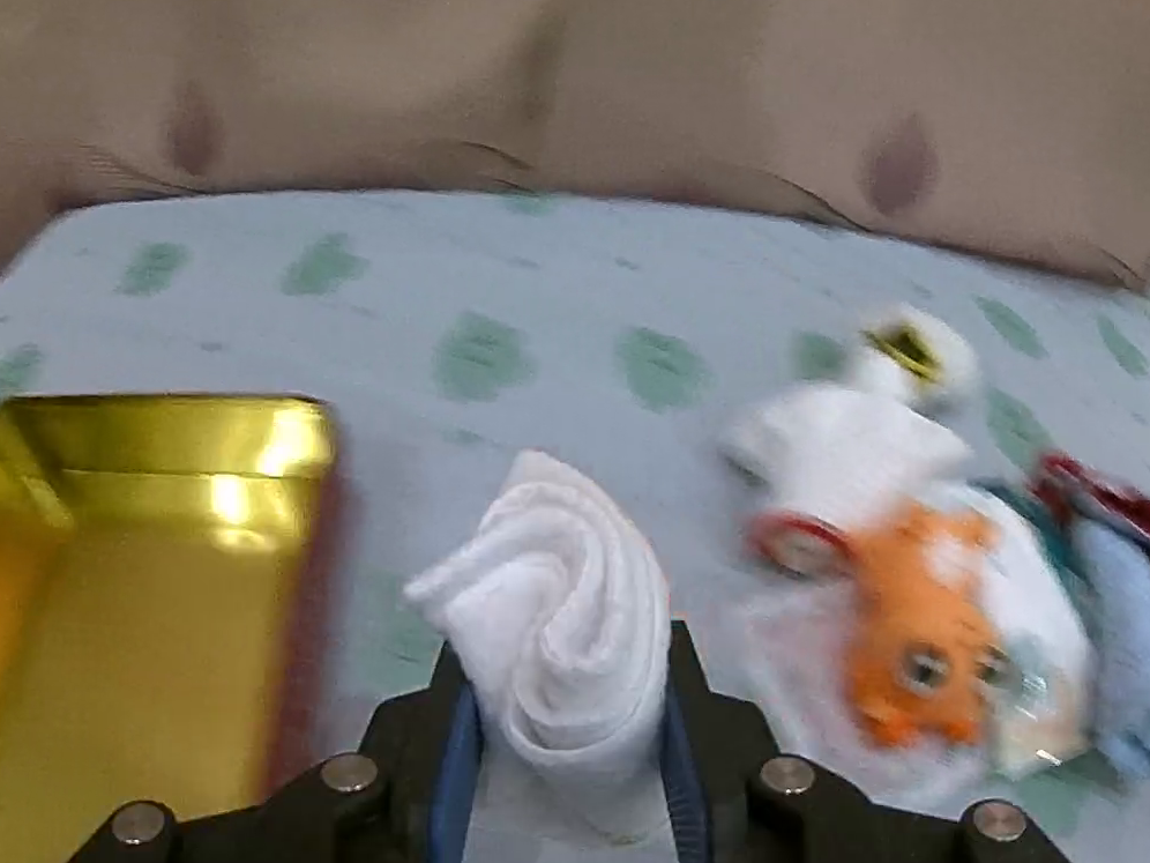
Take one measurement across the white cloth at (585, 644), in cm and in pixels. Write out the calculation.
Actual span ≈ 3.7 cm
Edges: (501, 743), (656, 562)
Span in pixels = √((656 − 501)² + (743 − 562)²) = 238 px
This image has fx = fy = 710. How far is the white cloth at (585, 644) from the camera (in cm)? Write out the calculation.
Depth = focal length × actual span ÷ span in pixels = 710 × 3.7 ÷ 238 = 11.0 cm
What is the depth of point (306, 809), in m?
0.067
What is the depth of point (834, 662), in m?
0.232
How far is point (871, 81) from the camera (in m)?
0.390
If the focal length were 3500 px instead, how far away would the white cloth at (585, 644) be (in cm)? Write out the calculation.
Depth = focal length × actual span ÷ span in pixels = 3500 × 3.7 ÷ 238 = 54.4 cm
